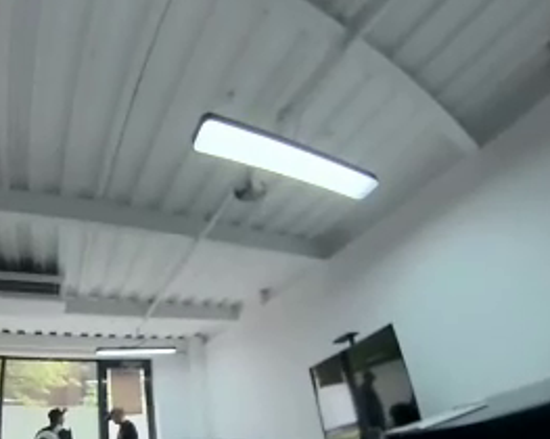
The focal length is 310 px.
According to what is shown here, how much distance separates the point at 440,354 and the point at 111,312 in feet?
10.375

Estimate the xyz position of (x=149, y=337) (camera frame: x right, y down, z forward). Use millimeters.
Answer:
(-1875, 1734, 4199)

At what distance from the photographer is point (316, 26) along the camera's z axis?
1.375 m

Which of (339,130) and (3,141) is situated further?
(339,130)

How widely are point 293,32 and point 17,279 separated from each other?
2578 mm

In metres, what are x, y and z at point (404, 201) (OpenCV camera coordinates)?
(1.079, -0.170, 2.620)

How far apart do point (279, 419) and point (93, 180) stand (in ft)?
9.555

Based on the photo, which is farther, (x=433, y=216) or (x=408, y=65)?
(x=433, y=216)

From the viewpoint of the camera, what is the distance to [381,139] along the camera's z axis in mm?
2167

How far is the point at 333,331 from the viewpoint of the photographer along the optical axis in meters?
2.768

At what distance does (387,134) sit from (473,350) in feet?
4.982

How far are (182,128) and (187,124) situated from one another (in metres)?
0.038

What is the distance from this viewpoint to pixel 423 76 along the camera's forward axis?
185.1 cm

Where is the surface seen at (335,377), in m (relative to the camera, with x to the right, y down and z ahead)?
(0.509, 1.214, 2.255)

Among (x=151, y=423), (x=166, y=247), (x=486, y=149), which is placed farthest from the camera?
(x=151, y=423)

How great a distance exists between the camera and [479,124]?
219.4 centimetres

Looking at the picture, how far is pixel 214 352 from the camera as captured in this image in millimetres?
4405

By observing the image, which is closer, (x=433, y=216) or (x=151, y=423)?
(x=433, y=216)

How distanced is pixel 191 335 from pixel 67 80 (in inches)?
159.07

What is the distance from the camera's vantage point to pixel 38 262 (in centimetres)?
232.8

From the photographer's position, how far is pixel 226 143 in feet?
4.914

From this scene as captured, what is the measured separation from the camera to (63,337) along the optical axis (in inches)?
139.31

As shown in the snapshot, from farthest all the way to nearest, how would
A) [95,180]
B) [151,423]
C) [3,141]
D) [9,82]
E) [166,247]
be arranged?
[151,423], [166,247], [95,180], [3,141], [9,82]
